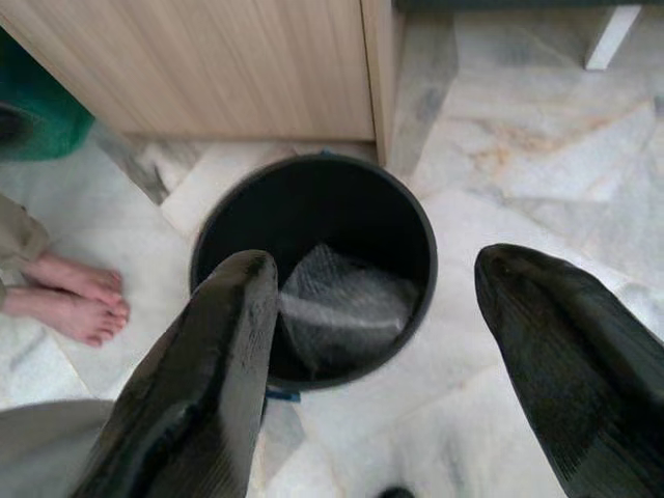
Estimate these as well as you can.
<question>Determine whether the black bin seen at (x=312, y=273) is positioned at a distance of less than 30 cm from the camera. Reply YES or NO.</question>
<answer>NO</answer>
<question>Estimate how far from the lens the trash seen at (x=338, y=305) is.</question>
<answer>65.6 cm</answer>
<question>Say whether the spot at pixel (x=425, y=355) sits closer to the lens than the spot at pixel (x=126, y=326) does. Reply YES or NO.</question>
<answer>YES</answer>
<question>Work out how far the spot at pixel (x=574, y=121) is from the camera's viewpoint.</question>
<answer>78.6 cm</answer>
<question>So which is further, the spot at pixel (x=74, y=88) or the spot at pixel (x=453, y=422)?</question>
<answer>the spot at pixel (x=74, y=88)</answer>
